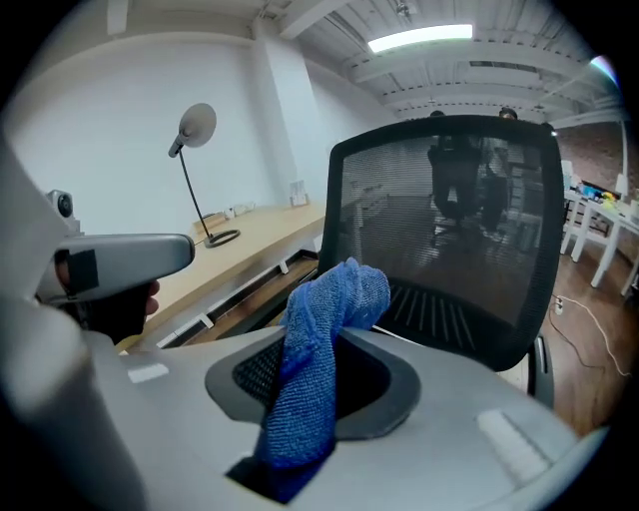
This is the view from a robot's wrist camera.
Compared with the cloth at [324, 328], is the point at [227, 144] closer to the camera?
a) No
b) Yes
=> a
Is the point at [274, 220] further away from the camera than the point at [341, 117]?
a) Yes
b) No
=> b
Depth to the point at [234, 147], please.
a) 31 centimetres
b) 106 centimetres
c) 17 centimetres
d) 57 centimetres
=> b
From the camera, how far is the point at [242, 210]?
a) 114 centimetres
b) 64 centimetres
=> a
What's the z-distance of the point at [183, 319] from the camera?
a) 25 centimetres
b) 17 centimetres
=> a
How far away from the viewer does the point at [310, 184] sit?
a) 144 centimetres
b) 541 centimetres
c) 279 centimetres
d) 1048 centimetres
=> a
